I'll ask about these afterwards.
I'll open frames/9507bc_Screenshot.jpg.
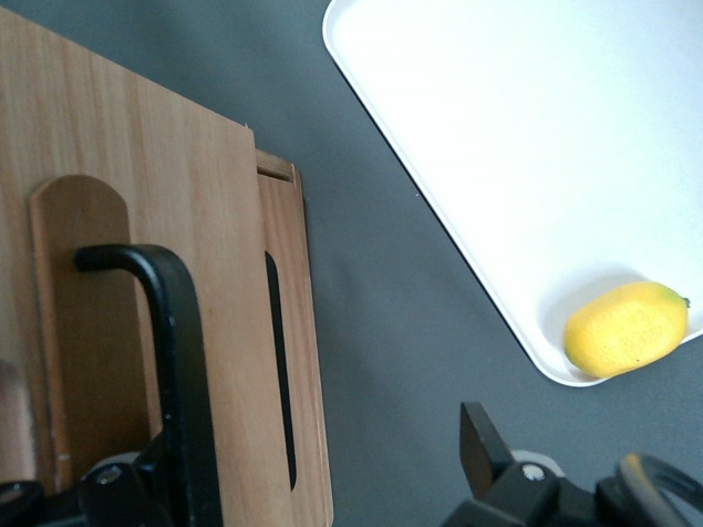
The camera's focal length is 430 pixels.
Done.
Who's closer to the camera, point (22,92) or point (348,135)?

point (22,92)

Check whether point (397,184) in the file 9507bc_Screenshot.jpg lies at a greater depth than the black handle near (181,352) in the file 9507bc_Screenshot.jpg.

yep

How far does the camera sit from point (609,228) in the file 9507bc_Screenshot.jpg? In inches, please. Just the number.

12.4

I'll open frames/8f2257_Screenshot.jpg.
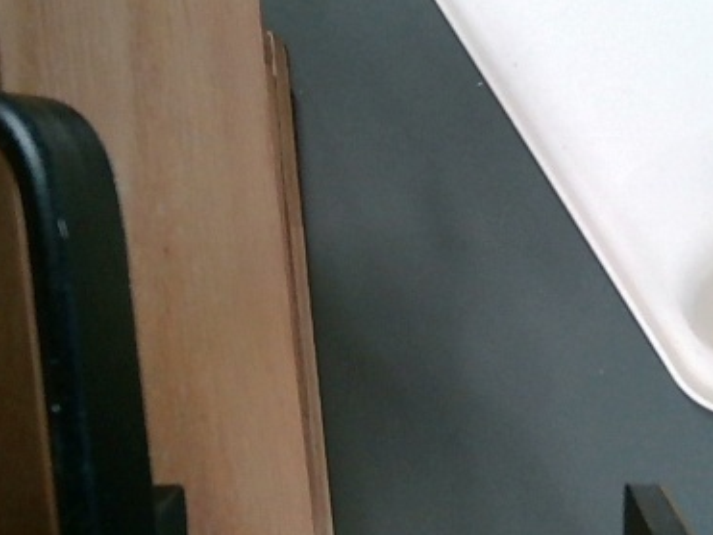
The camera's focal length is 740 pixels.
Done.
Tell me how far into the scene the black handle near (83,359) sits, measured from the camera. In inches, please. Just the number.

4.3

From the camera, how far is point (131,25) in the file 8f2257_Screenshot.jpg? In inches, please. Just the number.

7.3

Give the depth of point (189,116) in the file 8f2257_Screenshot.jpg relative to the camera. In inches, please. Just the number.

7.8

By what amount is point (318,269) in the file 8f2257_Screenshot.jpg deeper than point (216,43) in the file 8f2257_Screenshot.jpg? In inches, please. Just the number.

7.8

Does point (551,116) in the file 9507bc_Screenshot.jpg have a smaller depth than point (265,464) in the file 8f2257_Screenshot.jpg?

nope

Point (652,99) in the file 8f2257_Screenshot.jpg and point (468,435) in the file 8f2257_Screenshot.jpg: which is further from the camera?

point (468,435) in the file 8f2257_Screenshot.jpg

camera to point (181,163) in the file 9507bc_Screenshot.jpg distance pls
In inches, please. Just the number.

7.1

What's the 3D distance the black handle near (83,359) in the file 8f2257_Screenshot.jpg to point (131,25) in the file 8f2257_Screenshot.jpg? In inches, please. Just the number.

4.2

